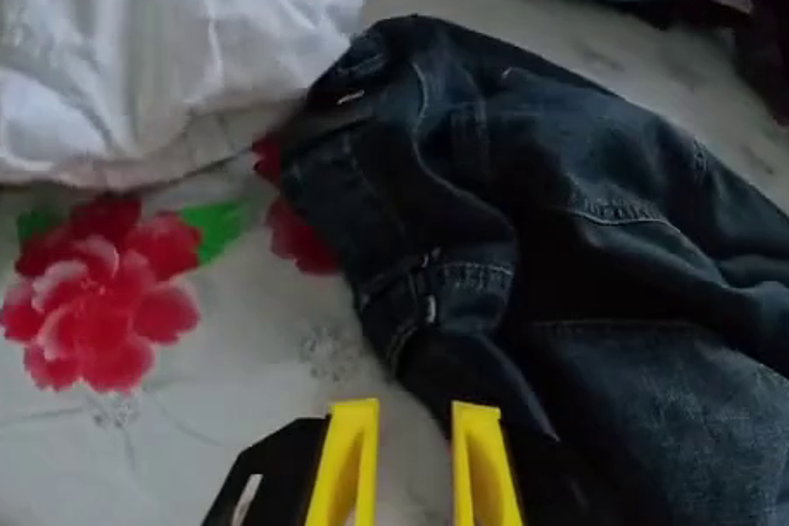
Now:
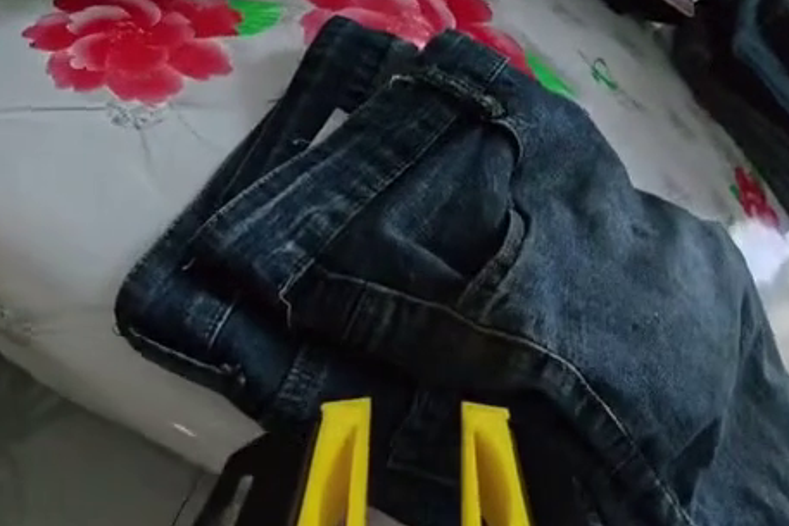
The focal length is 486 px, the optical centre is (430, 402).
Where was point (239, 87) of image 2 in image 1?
[215, 337]
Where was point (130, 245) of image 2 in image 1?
out of view
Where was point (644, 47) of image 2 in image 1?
[702, 67]
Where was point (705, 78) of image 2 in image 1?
[780, 87]
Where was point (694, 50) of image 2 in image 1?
[763, 56]
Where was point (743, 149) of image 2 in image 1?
out of view
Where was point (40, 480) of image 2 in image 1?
out of view
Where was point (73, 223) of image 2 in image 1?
out of view
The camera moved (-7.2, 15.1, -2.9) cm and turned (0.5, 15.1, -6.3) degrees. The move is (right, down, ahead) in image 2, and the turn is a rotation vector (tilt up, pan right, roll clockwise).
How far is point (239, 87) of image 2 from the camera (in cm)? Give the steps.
Same point in image 1: (215, 337)
Lens distortion: too large to triangulate
Depth by eye ≈ 26.0 cm
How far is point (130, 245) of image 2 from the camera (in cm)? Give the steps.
Same point in image 1: out of view, so can't triangulate
Depth by eye ≈ 21.7 cm
